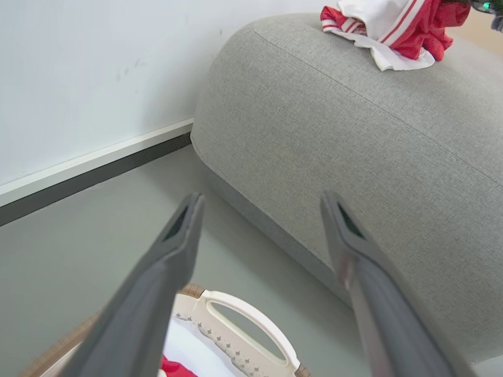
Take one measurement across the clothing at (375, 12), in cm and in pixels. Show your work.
True size ≈ 17.7 cm
Endpoints: (322, 12), (468, 12)
Size in pixels = 468 − 322 = 146 px
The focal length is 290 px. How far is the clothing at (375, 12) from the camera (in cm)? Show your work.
Depth = focal length × true size / size in pixels = 290 × 17.7 / 146 = 35.2 cm
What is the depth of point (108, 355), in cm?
5.4
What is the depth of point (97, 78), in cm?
40.4
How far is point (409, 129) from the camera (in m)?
0.32
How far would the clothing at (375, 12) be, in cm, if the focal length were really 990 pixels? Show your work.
Depth = focal length × true size / size in pixels = 990 × 17.7 / 146 = 120.0 cm
